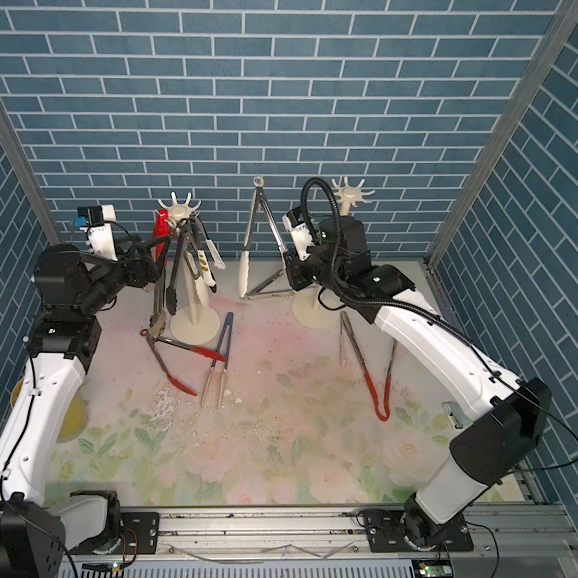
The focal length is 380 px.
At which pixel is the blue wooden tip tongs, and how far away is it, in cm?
(229, 315), 108.4 cm
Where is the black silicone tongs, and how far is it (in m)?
(189, 231), 0.758 m
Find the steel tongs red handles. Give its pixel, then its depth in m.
(384, 416), 0.905 m
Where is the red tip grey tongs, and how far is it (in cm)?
(209, 353), 100.4 cm
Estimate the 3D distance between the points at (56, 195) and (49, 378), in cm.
76.6
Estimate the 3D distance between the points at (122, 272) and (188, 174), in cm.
49.9
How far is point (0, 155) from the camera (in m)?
0.942
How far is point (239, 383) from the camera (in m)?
0.962
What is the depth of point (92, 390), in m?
0.954
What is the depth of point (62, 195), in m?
1.088
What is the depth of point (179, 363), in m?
0.995
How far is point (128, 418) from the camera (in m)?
0.904
